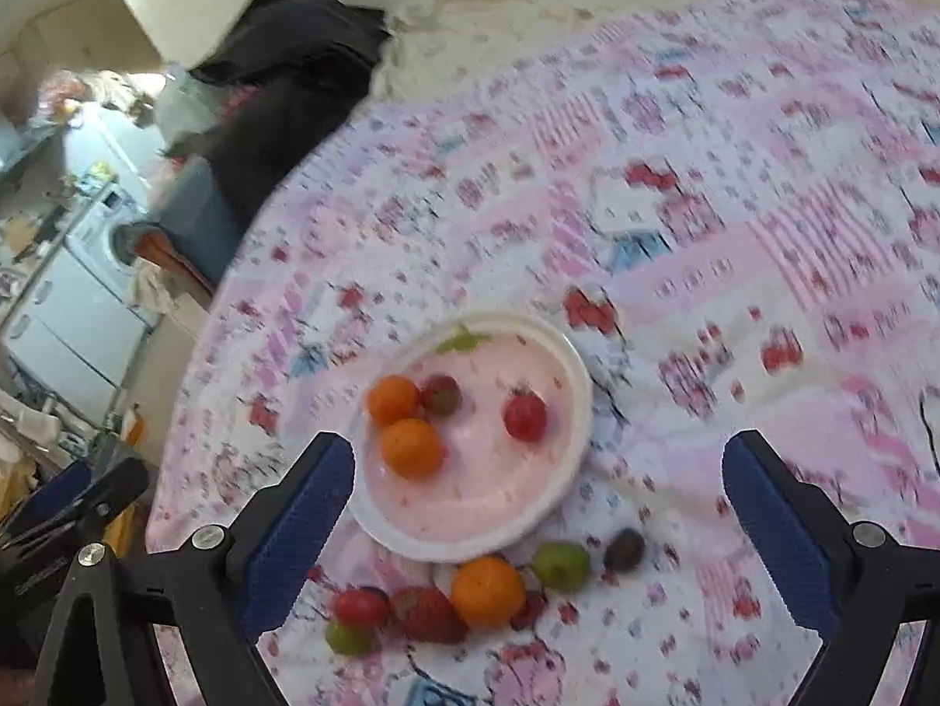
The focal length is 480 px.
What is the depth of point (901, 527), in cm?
16.5
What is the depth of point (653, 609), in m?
0.207
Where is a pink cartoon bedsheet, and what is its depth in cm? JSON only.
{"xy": [796, 208], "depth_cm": 31.8}
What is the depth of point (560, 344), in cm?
33.5
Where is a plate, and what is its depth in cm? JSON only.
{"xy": [494, 486], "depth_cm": 30.7}
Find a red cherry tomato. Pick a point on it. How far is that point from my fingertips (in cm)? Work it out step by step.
Where the fingertips would meet: pixel (541, 435), depth ≈ 12.9 cm
Red cherry tomato: pixel (524, 412), depth ≈ 31.1 cm
Ahead = object depth − fingertip depth = 31.1 − 12.9 = 18.2 cm
Right of the fingertips ≈ -1.0 cm
Down from the fingertips ≈ 3.6 cm
Distance = √(ahead² + right² + down²) = √(18.2² + (-1.0)² + 3.6²) = 18.6 cm
